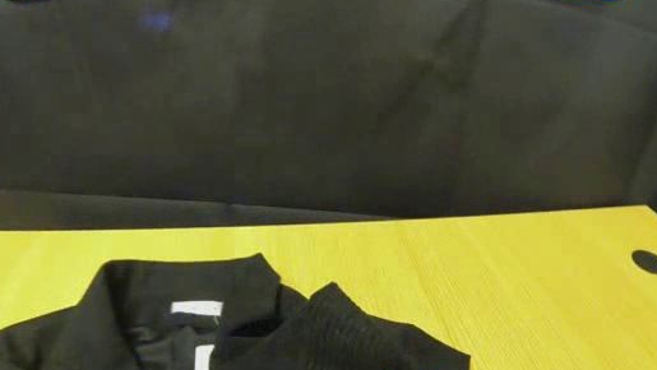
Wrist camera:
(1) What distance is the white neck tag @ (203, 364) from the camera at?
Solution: about 26.4 cm
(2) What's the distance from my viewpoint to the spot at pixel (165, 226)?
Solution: about 57.3 cm
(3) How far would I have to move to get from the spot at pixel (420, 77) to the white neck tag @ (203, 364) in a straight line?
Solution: about 40.5 cm
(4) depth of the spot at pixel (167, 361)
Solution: about 26.5 cm
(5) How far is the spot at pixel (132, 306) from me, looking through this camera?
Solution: about 30.7 cm
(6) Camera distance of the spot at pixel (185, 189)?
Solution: about 54.6 cm
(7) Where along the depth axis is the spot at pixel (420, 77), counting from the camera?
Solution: about 45.6 cm
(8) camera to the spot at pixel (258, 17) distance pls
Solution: about 44.3 cm
